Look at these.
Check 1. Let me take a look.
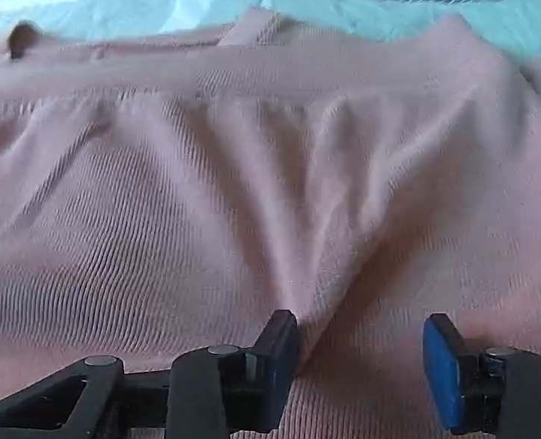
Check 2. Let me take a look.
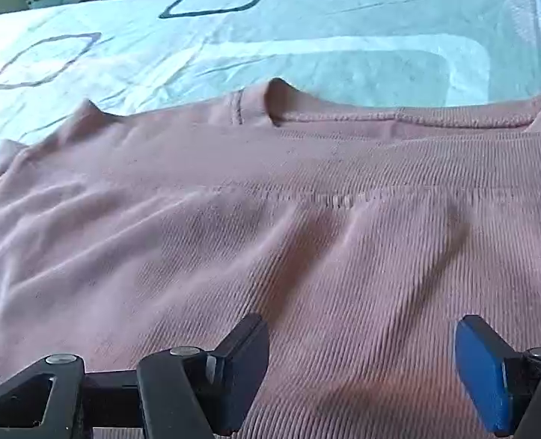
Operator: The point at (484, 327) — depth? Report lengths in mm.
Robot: 114
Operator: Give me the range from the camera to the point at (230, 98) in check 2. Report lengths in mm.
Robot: 348
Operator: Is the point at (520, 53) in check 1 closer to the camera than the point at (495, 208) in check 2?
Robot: No
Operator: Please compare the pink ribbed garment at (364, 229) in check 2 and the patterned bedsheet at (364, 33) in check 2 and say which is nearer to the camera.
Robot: pink ribbed garment
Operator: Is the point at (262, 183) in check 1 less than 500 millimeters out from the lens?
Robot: Yes
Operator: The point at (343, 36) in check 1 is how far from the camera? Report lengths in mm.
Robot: 302
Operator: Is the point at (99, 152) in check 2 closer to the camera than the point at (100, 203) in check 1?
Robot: No
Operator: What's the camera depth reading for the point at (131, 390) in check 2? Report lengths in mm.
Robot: 92
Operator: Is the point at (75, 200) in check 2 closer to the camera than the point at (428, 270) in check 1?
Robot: No
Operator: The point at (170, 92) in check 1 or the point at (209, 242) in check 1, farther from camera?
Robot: point at (170, 92) in check 1
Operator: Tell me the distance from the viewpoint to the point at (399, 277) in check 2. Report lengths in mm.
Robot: 206
